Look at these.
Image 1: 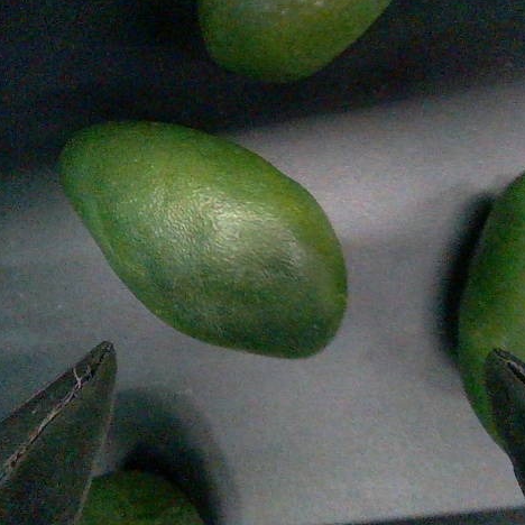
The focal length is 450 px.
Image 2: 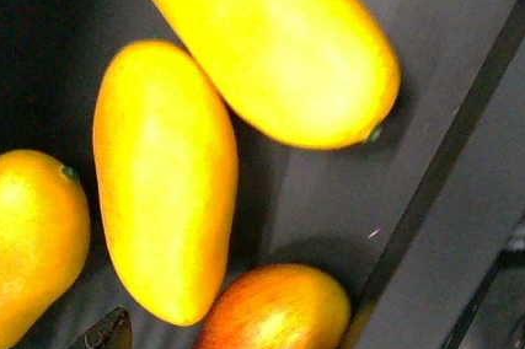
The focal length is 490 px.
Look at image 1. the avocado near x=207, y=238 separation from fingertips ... 37mm
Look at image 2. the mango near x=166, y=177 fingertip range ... 116mm
